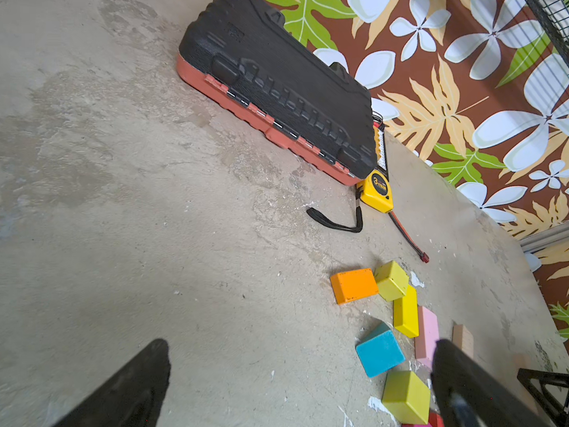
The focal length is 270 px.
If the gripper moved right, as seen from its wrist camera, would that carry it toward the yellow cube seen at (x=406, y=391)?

yes

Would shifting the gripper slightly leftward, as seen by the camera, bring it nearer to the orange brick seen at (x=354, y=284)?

no

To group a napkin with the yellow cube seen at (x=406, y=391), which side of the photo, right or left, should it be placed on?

right

